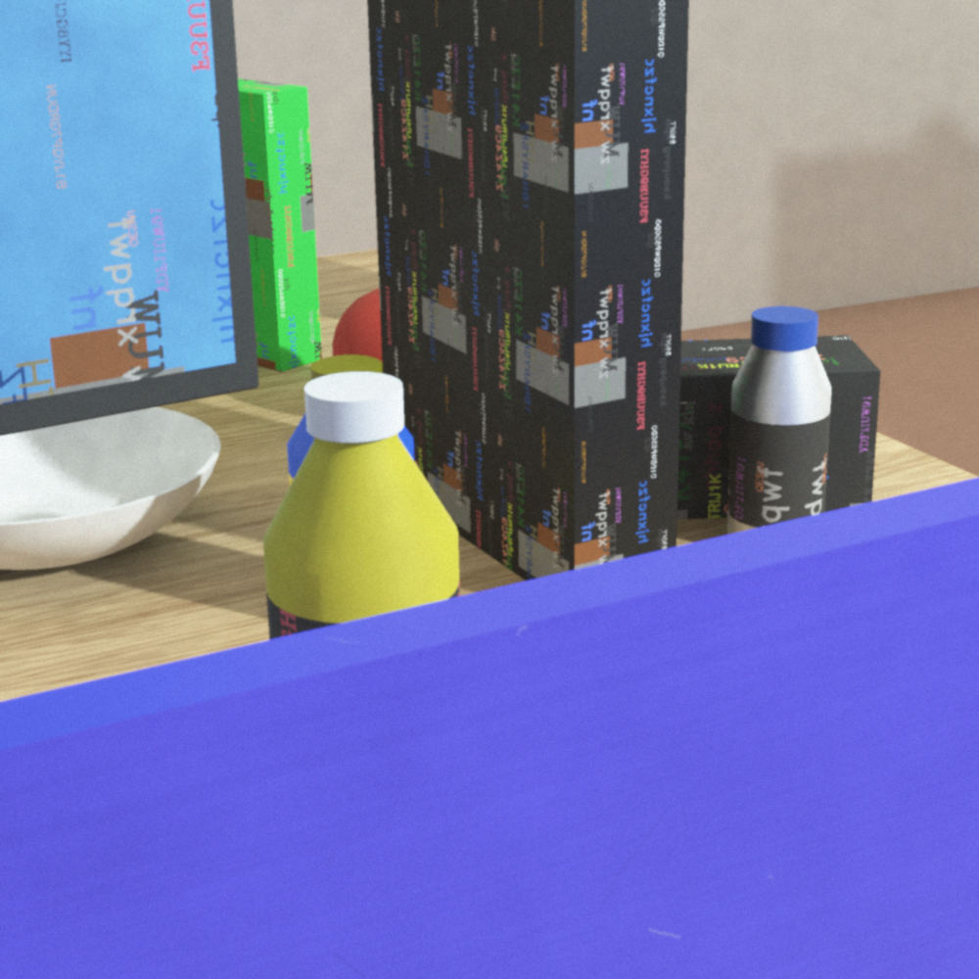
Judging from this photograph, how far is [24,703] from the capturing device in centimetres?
34.8

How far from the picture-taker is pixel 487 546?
81.6 cm

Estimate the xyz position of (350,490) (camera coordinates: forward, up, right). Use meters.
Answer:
(0.522, 0.000, -0.042)

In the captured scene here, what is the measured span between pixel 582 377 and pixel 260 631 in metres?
0.18

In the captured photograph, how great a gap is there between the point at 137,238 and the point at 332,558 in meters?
0.16

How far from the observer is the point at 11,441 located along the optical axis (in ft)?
2.96

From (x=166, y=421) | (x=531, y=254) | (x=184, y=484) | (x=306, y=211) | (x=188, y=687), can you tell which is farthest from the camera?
(x=306, y=211)

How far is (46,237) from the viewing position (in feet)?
1.95

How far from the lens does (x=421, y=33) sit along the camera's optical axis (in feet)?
2.54

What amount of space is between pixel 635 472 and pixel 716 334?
11.638 feet

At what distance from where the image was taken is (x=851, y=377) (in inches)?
32.82

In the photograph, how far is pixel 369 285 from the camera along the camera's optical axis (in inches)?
51.44

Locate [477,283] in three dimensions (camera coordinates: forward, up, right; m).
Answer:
(0.774, 0.092, -0.005)

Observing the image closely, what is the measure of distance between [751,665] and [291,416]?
63.5 centimetres

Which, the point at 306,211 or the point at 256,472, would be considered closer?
the point at 256,472

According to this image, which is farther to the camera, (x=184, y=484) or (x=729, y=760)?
(x=184, y=484)

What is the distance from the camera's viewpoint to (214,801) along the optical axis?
356 millimetres
